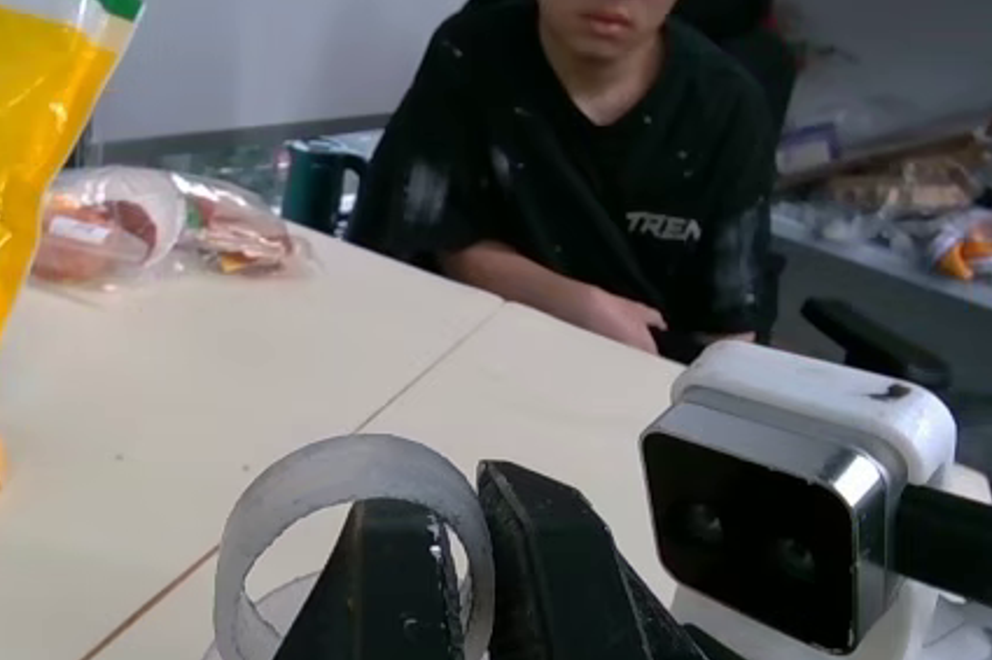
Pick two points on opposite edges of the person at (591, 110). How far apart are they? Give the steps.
Physical size ≈ 41.0 cm
Endpoints: (397, 107), (771, 114)
Size in pixels = √((771 − 397)² + (114 − 107)²) = 374 px
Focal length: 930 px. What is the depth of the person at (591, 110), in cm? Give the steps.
Depth = focal length × physical size ÷ size in pixels = 930 × 41.0 ÷ 374 = 102.0 cm
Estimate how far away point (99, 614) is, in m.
0.367
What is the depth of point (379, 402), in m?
0.572
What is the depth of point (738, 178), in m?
0.993
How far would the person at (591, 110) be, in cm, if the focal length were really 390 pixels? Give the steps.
Depth = focal length × physical size ÷ size in pixels = 390 × 41.0 ÷ 374 = 42.8 cm
